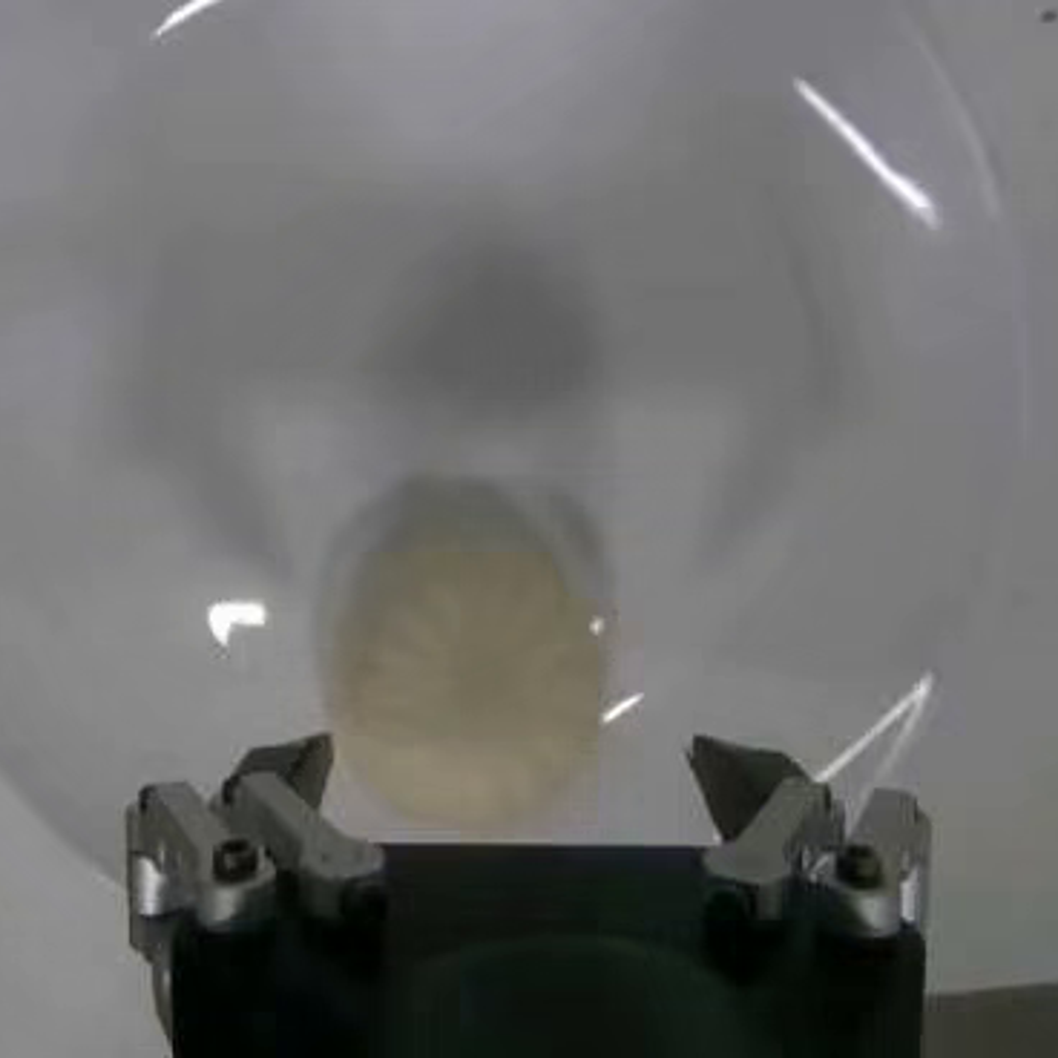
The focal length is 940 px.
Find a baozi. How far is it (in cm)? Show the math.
Position in the image: (467, 648)
Endpoints: (326, 669), (605, 669)
Size in the image = 605 - 326 = 279 px
Real size ≈ 8.2 cm
Distance = focal length · real size / size in the image = 940 · 8.2 / 279 = 27.6 cm
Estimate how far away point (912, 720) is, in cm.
29.2
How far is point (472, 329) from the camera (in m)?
0.261
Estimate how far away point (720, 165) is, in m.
0.259
